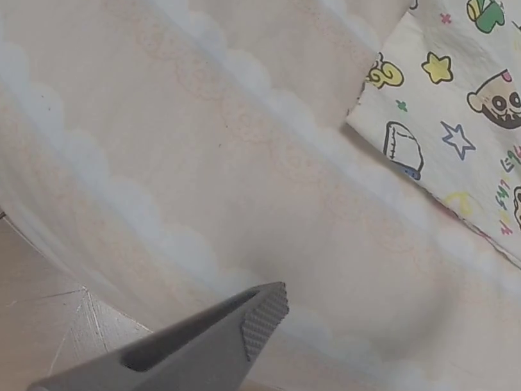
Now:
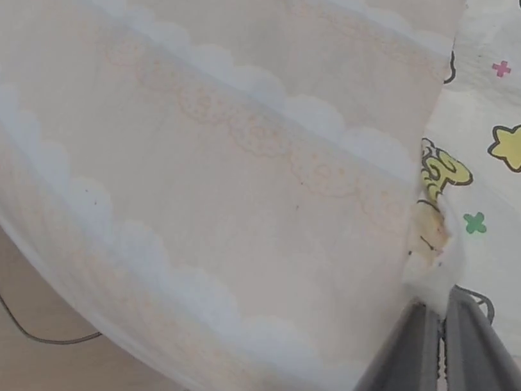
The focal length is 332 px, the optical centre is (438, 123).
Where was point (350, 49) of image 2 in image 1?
[290, 18]
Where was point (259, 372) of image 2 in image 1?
[168, 268]
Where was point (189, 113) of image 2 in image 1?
[143, 45]
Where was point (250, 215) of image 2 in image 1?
[181, 144]
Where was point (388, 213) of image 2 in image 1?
[288, 164]
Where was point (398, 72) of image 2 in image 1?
[325, 49]
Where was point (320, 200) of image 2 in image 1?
[238, 143]
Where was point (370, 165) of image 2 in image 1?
[283, 123]
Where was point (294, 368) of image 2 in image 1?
[196, 269]
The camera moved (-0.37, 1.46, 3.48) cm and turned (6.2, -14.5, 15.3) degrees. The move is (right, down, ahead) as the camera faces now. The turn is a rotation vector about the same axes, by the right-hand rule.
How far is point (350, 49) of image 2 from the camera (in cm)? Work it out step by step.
Match in image 1: (290, 18)
Lens distortion: too large to triangulate
Estimated depth ~ 15.6 cm
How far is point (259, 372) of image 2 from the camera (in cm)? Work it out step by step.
Match in image 1: (168, 268)
Lens distortion: too large to triangulate
Estimated depth ~ 7.6 cm
